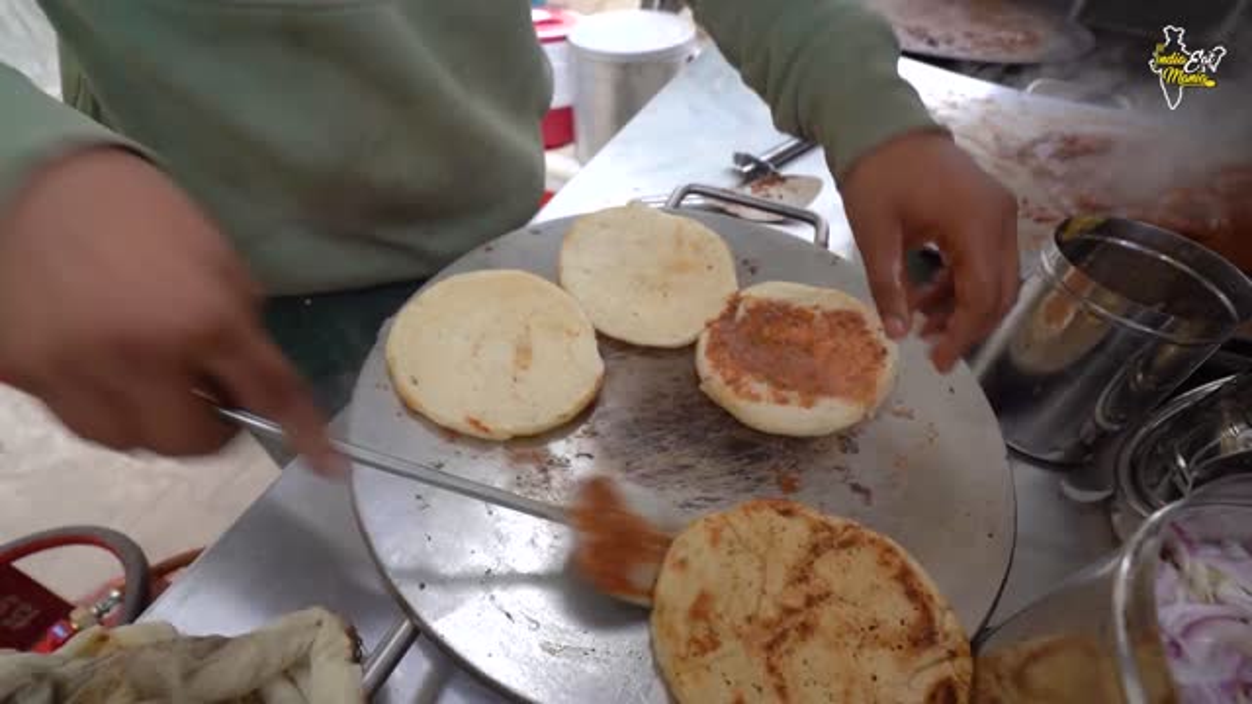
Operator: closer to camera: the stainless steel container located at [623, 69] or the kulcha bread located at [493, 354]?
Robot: the kulcha bread
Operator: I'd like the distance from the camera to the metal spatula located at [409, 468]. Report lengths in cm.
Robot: 49 centimetres
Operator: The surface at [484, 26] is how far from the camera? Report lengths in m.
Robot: 0.62 metres
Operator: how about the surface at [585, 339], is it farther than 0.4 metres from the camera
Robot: yes
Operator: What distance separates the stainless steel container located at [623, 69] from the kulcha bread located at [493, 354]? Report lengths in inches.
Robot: 25 inches
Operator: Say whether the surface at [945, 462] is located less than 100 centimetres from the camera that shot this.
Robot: yes
